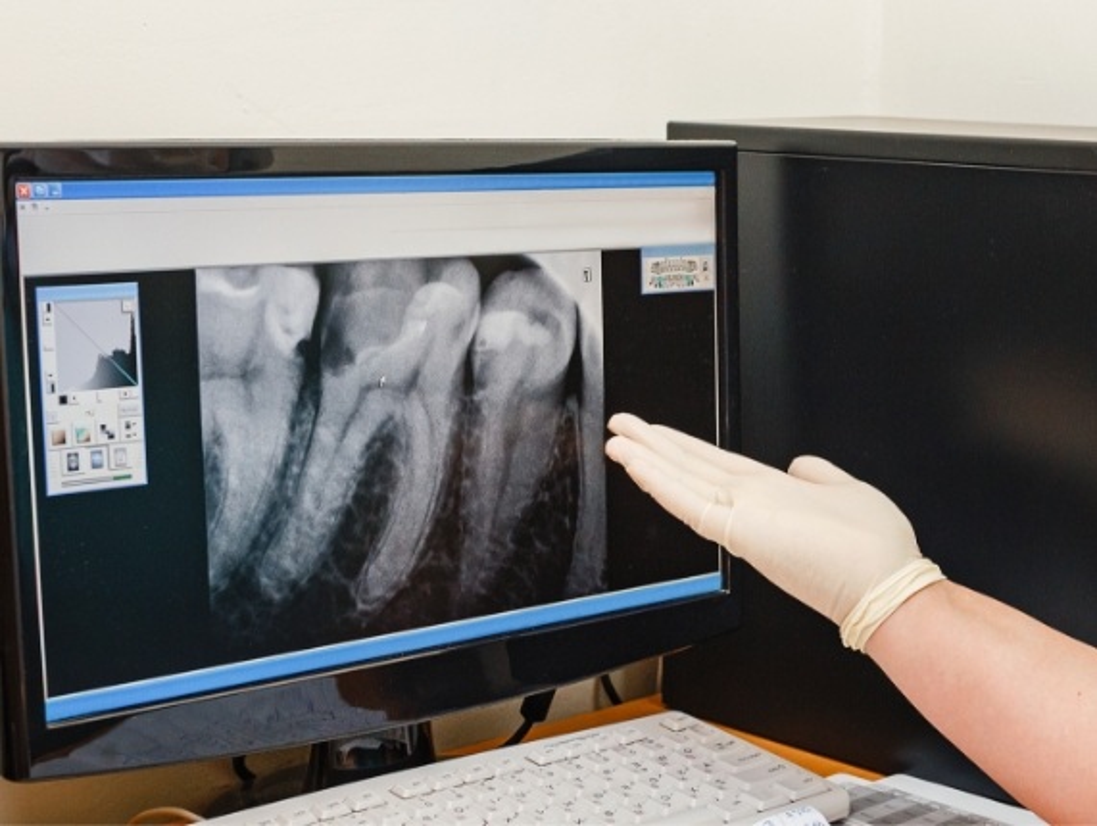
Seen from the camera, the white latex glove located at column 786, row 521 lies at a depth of 131.3 centimeters.
